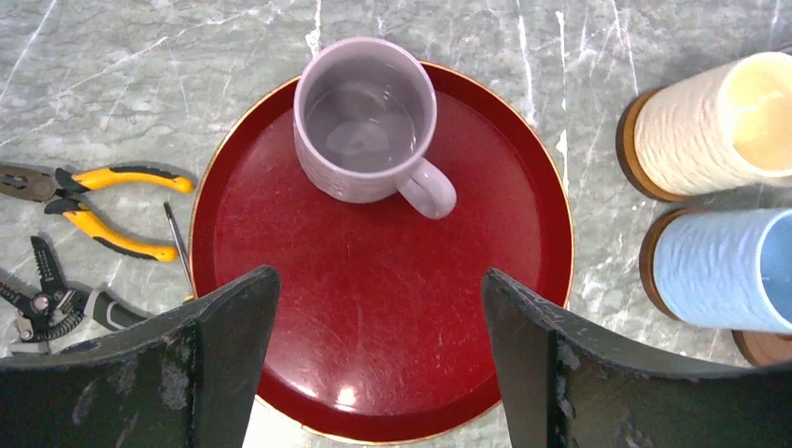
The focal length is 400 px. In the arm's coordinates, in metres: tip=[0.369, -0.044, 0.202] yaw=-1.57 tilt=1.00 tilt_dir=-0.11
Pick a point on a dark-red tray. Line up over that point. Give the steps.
Dark-red tray: pixel (374, 309)
Where the gripper would land: (351, 269)
Error right in the image ≈ 0.019 m
Error up in the image ≈ -0.032 m
Image right, in the arm's axes = (cos(yaw), sin(yaw)) = (cos(-1.57), sin(-1.57)) = (0.001, -1.000)
Image up, in the arm's axes = (-sin(yaw), cos(yaw)) = (1.000, 0.001)
Move = error right * image right + error up * image up = 0.019 * (0.001, -1.000) + (-0.032) * (1.000, 0.001) = (-0.032, -0.019) m
New position = tip + move = (0.369, -0.044) + (-0.032, -0.019) = (0.337, -0.063) m
Distance to move = sqrt((-0.032)^2 + (-0.019)^2) = 0.037 m
Lined up before moving (within 0.02 m)? 0.037 >= 0.02, so no
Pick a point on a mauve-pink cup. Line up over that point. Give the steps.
Mauve-pink cup: pixel (367, 120)
Where the gripper would land: (351, 269)
Error right in the image ≈ 0.010 m
Error up in the image ≈ 0.124 m
Image right, in the arm's axes = (cos(yaw), sin(yaw)) = (cos(-1.57), sin(-1.57)) = (0.001, -1.000)
Image up, in the arm's axes = (-sin(yaw), cos(yaw)) = (1.000, 0.001)
Move = error right * image right + error up * image up = 0.010 * (0.001, -1.000) + 0.124 * (1.000, 0.001) = (0.124, -0.010) m
New position = tip + move = (0.369, -0.044) + (0.124, -0.010) = (0.493, -0.054) m
Distance to move = sqrt(0.124^2 + (-0.010)^2) = 0.124 m
Lined up before moving (within 0.02 m)? 0.124 >= 0.02, so no
